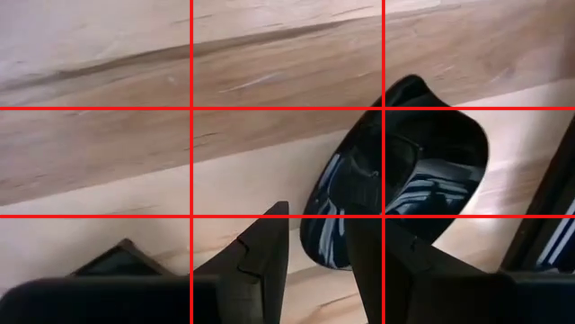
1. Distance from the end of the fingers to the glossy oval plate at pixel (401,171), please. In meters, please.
0.054m
